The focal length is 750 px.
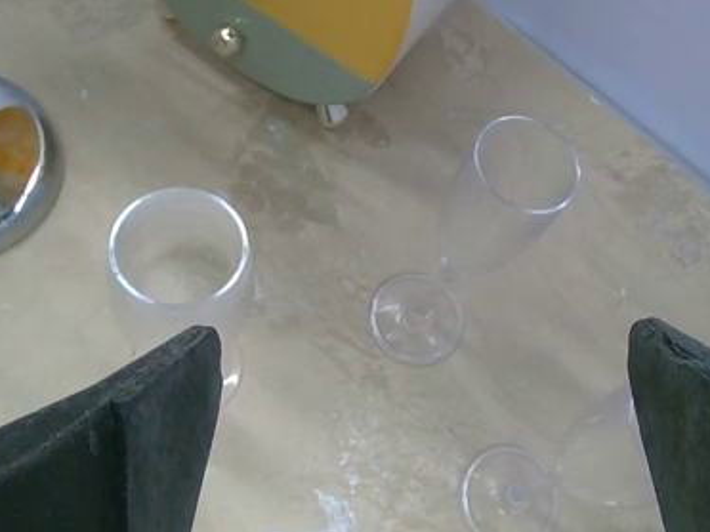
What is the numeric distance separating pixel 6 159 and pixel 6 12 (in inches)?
5.66

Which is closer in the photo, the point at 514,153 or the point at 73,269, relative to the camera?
the point at 514,153

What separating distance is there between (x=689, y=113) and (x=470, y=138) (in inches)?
7.95

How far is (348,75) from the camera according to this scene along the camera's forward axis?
0.499 meters

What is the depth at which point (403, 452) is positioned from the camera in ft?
1.616

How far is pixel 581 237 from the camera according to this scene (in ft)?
1.933

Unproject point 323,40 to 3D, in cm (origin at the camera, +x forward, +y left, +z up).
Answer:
(48.5, 2.0, 14.6)

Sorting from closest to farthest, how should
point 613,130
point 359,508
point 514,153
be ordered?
point 514,153 → point 359,508 → point 613,130

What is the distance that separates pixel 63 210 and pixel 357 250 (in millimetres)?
201

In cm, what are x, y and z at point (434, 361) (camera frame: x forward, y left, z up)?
(52.3, -5.6, -6.6)

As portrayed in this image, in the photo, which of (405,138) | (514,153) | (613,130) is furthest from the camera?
(613,130)

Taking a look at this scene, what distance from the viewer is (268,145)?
1.877 feet

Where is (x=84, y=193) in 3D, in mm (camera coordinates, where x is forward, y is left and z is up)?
(530, 184, 50)

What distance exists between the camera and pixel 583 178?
0.614m

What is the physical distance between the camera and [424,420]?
504mm

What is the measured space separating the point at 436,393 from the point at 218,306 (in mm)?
228

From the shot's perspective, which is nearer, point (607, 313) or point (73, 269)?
point (73, 269)

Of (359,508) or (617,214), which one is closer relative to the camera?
(359,508)

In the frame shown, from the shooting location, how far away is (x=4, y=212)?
1.626 ft

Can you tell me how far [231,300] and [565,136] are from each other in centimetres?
39.7

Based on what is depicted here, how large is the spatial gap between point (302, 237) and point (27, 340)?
0.618 ft

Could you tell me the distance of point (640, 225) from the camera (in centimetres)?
60.5

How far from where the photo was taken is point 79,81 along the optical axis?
56.6 cm
